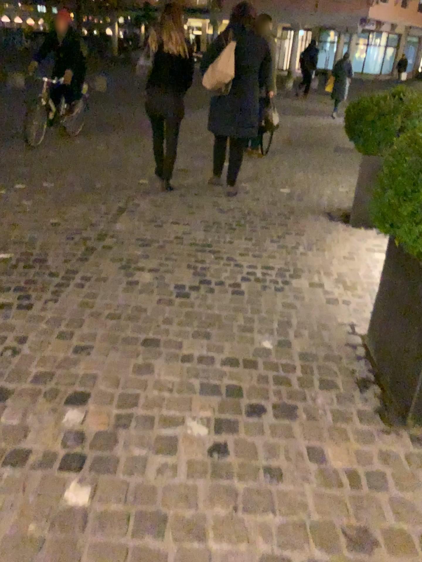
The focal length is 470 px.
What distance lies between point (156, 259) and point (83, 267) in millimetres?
491

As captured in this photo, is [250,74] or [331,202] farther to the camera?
[331,202]

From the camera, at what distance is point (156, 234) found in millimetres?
3662

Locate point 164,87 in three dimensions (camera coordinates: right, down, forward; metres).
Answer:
(-0.44, -1.81, 4.53)

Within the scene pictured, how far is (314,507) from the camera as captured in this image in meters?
1.45

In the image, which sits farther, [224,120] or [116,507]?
[224,120]

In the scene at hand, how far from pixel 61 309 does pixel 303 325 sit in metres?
1.29

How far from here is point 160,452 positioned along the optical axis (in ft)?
5.34

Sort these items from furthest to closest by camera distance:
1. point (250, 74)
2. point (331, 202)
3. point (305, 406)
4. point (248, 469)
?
point (331, 202)
point (250, 74)
point (305, 406)
point (248, 469)

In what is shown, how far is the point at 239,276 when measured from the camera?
9.95 ft

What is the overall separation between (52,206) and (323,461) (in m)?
3.34

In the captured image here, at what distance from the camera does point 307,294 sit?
2854 mm

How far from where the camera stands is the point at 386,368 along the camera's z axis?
77.7 inches

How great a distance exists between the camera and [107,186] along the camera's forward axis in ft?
15.9

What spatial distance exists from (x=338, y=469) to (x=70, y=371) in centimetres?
115

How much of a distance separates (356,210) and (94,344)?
9.05 feet

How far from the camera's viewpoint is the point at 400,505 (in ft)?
4.84

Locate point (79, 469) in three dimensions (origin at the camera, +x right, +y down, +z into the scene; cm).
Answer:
(-43, 64, 154)

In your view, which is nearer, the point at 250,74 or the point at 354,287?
the point at 354,287

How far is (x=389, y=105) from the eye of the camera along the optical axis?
3.68 metres

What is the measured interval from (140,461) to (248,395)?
1.77ft

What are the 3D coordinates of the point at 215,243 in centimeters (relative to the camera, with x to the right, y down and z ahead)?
(4, -24, 356)

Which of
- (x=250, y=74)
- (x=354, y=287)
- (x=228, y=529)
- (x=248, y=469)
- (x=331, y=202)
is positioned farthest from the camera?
(x=331, y=202)
